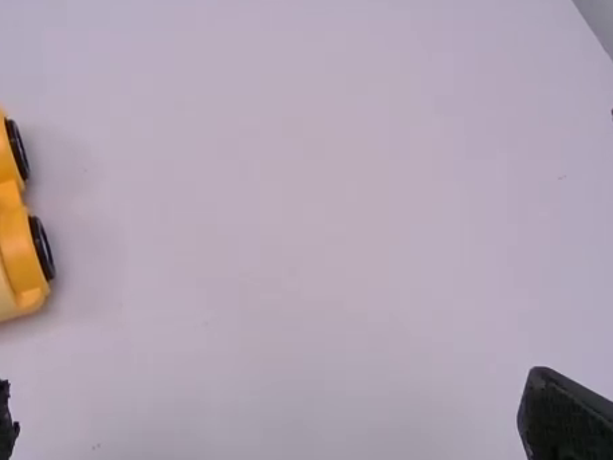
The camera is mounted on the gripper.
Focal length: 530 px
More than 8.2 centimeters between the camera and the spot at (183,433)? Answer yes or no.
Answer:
Yes
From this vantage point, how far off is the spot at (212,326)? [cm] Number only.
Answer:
22.2
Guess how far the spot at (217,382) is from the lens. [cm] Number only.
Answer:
21.4
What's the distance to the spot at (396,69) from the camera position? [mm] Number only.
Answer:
309
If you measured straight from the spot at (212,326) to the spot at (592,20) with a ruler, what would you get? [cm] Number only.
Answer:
36.2
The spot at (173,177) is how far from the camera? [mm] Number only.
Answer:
244
